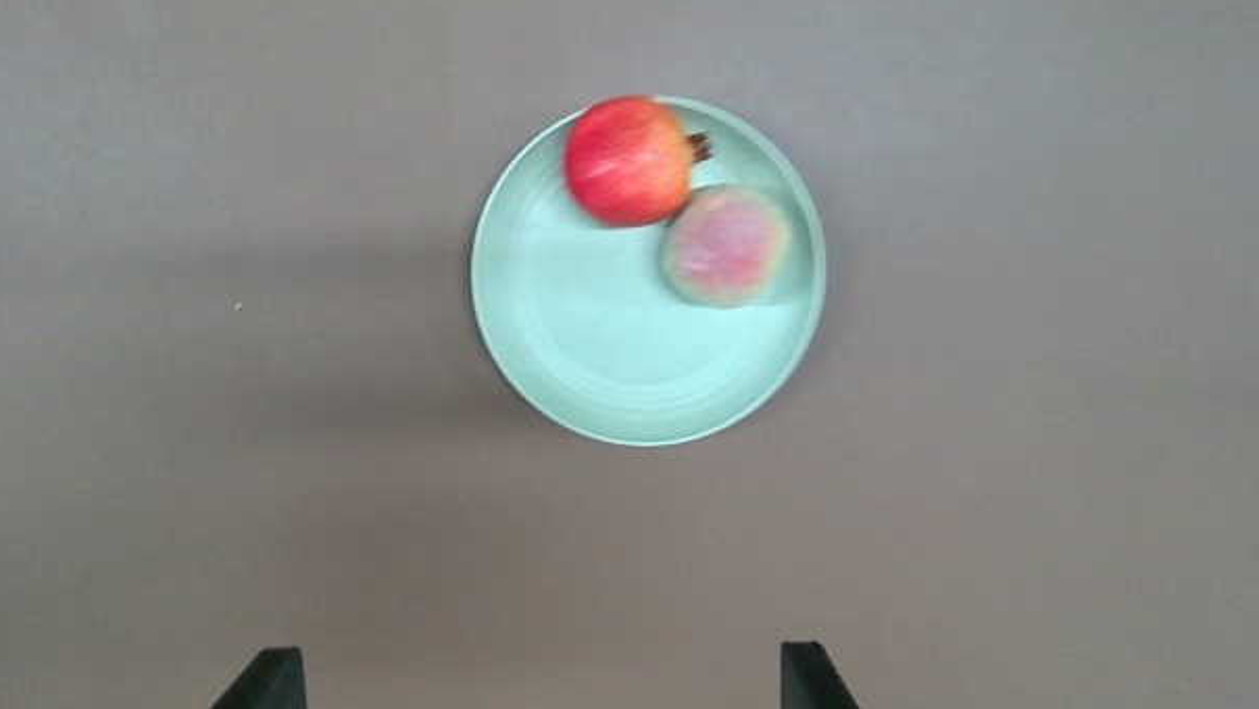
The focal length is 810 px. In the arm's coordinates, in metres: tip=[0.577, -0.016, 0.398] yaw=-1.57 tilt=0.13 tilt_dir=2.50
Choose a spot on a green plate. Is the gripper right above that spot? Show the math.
Green plate: at (613, 361)
Going straight down, the gripper lands at: (620, 326)
Gap right in the picture: about -0.004 m
Gap up in the picture: about -0.024 m
Picture right, in the arm's axes = (cos(yaw), sin(yaw)) = (cos(-1.57), sin(-1.57)) = (0.001, -1.000)
Picture up, in the arm's axes = (-sin(yaw), cos(yaw)) = (1.000, 0.001)
Move = gap right * picture right + gap up * picture up = -0.004 * (0.001, -1.000) + (-0.024) * (1.000, 0.001) = (-0.024, 0.004) m
Goal = tip + move = (0.577, -0.016) + (-0.024, 0.004) = (0.553, -0.012) m
Distance to move = sqrt((-0.024)^2 + 0.004^2) = 0.024 m
Lined up (within 0.02 m)? 0.024 >= 0.02, so no
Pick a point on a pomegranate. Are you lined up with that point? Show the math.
Pomegranate: at (628, 161)
Going straight down, the gripper lands at: (620, 326)
Gap right in the picture: about 0.008 m
Gap up in the picture: about 0.106 m
Picture right, in the arm's axes = (cos(yaw), sin(yaw)) = (cos(-1.57), sin(-1.57)) = (0.001, -1.000)
Picture up, in the arm's axes = (-sin(yaw), cos(yaw)) = (1.000, 0.001)
Move = gap right * picture right + gap up * picture up = 0.008 * (0.001, -1.000) + 0.106 * (1.000, 0.001) = (0.106, -0.008) m
Goal = tip + move = (0.577, -0.016) + (0.106, -0.008) = (0.683, -0.024) m
Distance to move = sqrt(0.106^2 + (-0.008)^2) = 0.106 m
Lined up (within 0.02 m)? 0.106 >= 0.02, so no
